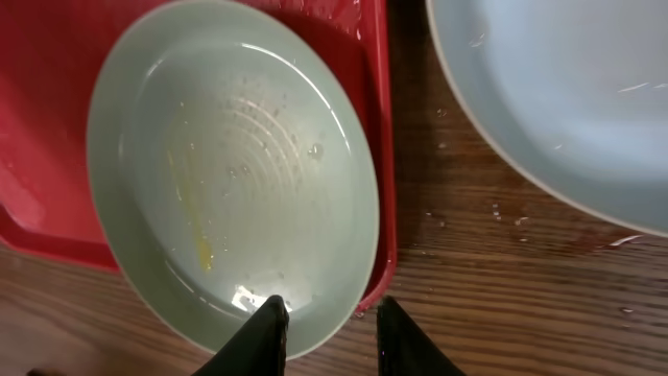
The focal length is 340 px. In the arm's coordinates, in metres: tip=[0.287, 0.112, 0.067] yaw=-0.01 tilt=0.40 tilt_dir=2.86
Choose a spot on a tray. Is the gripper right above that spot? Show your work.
Tray: at (58, 34)
Where the gripper would land: (380, 231)
Offset right in the picture ≈ -0.226 m
Offset up in the picture ≈ 0.087 m
Picture right, in the arm's axes = (cos(yaw), sin(yaw)) = (cos(-0.01), sin(-0.01)) = (1.000, -0.010)
Picture up, in the arm's axes = (-sin(yaw), cos(yaw)) = (0.010, 1.000)
Move = offset right · picture right + offset up · picture up = -0.226 · (1.000, -0.010) + 0.087 · (0.010, 1.000) = (-0.225, 0.089) m
Target = tip + move = (0.287, 0.112) + (-0.225, 0.089) = (0.062, 0.201) m
Distance to move = √((-0.225)² + 0.089²) = 0.242 m
Lined up (within 0.02 m)? 0.242 ≥ 0.02, so no
